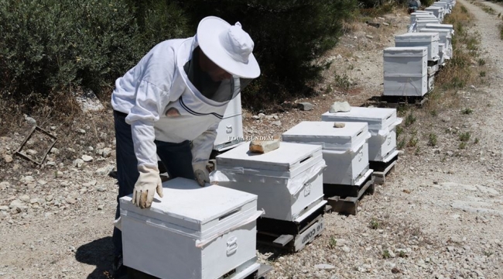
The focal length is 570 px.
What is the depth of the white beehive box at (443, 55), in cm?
1006.2
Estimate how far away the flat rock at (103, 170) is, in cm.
551.2
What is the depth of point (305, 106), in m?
8.69
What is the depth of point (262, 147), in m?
3.82
